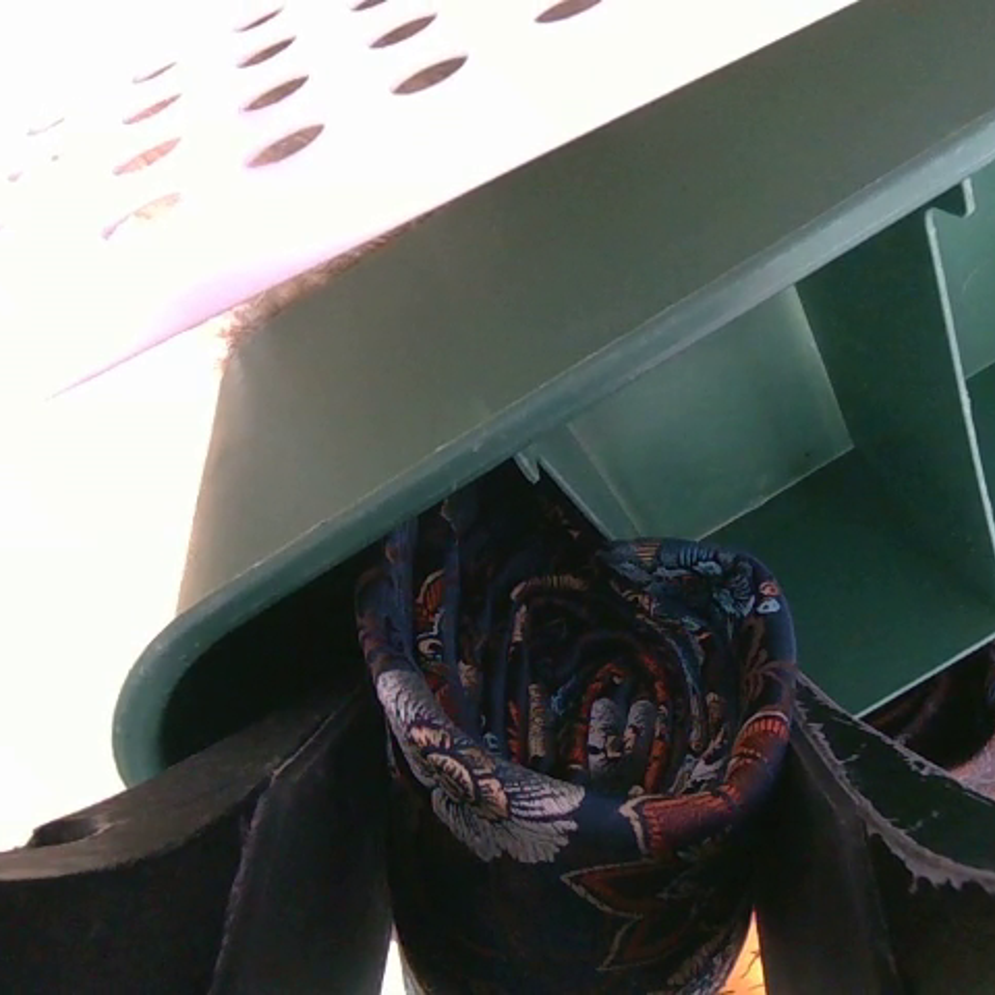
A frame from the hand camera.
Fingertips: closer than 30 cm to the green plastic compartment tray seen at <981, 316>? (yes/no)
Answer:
yes
